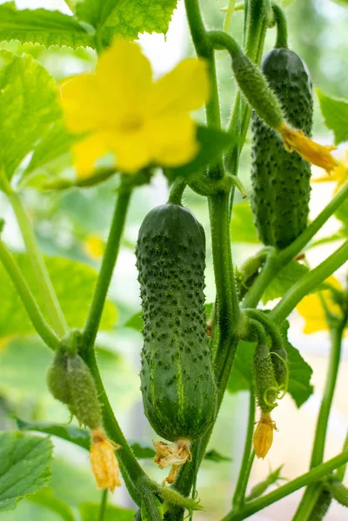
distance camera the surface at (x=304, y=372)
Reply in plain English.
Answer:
The surface at (x=304, y=372) is at a depth of 56.6 centimeters.
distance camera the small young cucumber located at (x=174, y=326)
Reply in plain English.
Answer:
The small young cucumber located at (x=174, y=326) is at a depth of 45.4 centimeters.
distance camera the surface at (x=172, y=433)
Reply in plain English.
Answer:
The surface at (x=172, y=433) is at a depth of 44.5 centimeters.
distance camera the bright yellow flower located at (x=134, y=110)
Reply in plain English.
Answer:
The bright yellow flower located at (x=134, y=110) is at a depth of 33.8 centimeters.
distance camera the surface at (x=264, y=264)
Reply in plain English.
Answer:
The surface at (x=264, y=264) is at a depth of 52.9 centimeters.
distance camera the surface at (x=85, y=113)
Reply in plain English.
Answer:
The surface at (x=85, y=113) is at a depth of 33.4 centimeters.
